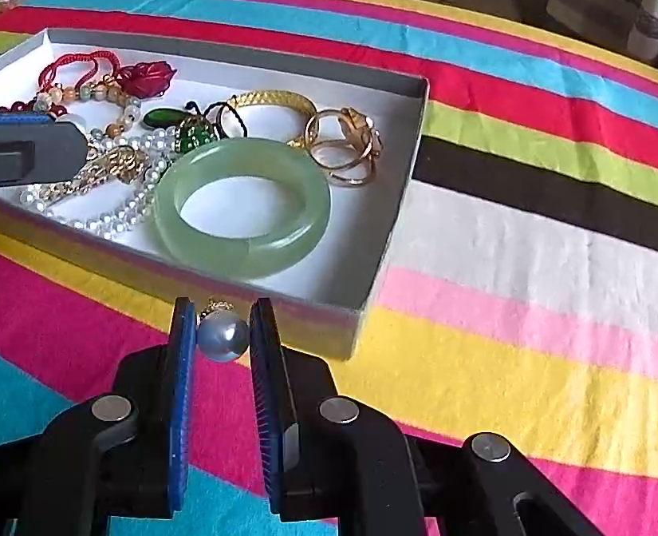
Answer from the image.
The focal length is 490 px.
- Give a pixel on the striped multicoloured bedspread, and its distance along the optical axis in inches.
- (572, 291), 8.4 inches
